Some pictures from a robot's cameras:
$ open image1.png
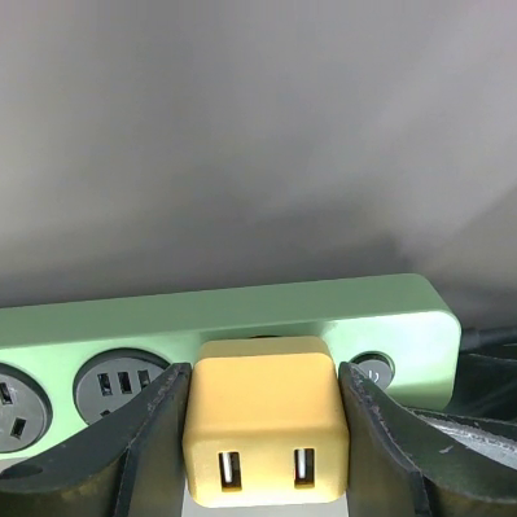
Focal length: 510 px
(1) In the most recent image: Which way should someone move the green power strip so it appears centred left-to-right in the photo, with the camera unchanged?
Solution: Left
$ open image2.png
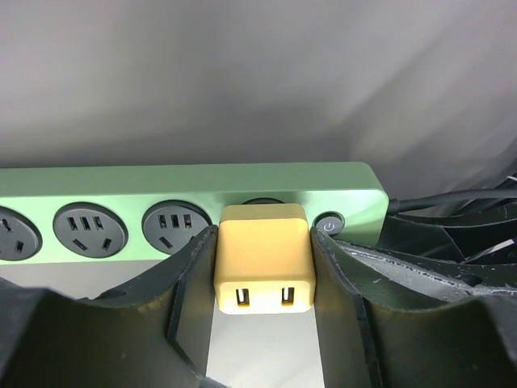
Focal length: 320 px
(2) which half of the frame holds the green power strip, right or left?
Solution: Left
